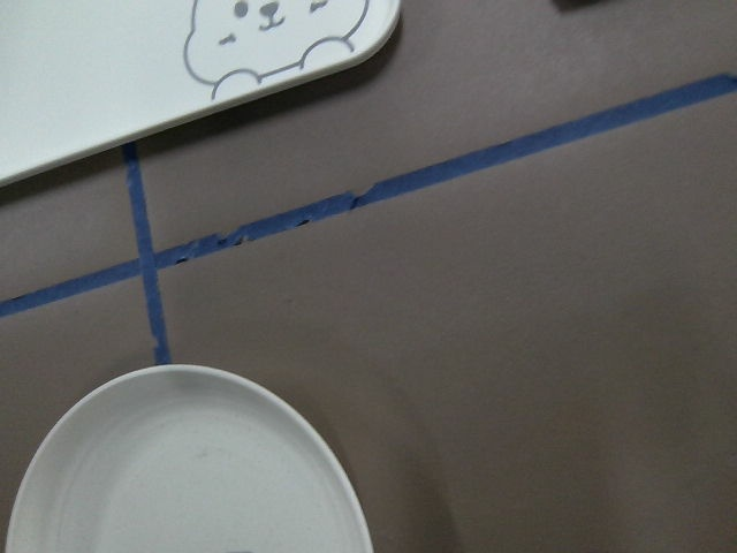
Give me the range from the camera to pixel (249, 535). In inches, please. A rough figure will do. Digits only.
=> 11
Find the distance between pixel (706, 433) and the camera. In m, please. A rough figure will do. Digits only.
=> 0.24
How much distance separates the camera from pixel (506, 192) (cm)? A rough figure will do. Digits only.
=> 27
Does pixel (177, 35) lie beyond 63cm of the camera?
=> no
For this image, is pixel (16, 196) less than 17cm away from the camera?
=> no
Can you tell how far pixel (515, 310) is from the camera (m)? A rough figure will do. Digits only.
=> 0.26
